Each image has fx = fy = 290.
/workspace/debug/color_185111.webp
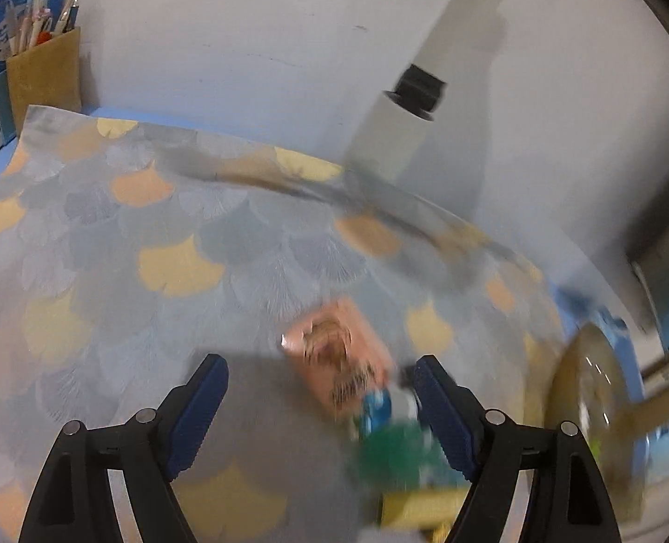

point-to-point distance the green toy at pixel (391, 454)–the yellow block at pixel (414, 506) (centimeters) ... 3.9
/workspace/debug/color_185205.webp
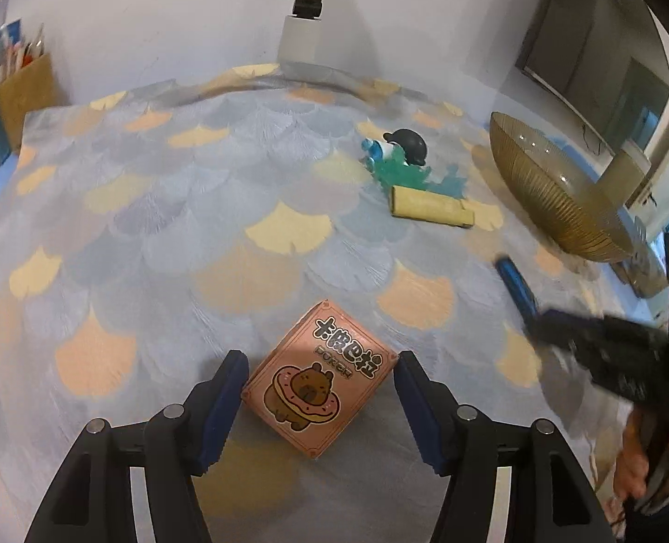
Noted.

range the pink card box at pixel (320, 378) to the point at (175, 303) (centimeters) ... 8.7
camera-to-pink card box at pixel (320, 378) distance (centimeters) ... 9.9
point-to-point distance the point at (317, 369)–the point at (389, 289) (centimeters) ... 8.3
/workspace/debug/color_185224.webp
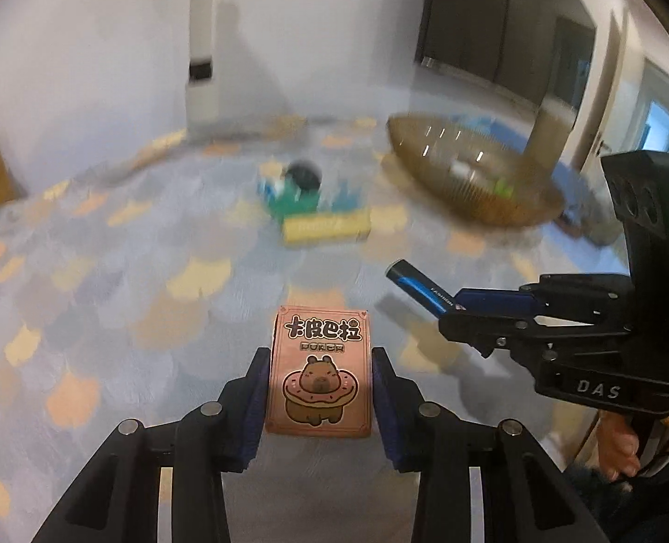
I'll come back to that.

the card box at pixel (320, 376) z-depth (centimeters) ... 10.4
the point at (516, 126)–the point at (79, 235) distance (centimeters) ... 115.3
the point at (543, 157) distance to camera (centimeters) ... 37.7
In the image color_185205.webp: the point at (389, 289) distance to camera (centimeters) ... 16.9
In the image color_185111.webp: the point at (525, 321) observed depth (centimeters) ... 28.9
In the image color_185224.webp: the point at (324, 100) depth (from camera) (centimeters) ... 45.6
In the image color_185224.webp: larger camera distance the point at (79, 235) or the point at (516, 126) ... point at (516, 126)
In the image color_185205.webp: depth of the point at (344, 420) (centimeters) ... 9.6
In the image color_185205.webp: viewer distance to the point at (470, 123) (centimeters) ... 43.1
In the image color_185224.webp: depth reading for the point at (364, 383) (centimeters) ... 10.5
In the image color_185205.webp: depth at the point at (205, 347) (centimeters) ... 12.3
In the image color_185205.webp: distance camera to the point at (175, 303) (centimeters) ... 13.1
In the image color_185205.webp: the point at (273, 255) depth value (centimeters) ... 16.4
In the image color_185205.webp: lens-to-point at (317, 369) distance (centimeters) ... 10.0
